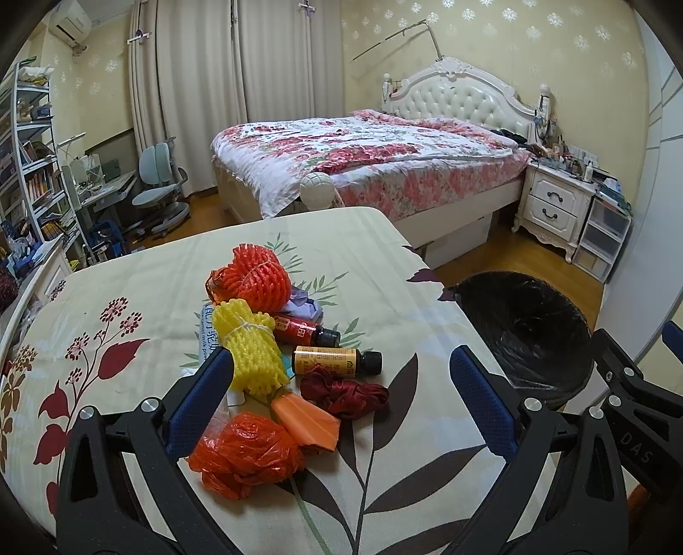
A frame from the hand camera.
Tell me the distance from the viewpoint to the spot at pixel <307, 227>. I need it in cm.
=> 41.4 cm
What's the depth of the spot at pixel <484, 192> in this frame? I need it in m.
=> 1.191 m
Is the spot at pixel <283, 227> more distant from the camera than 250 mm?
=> Yes
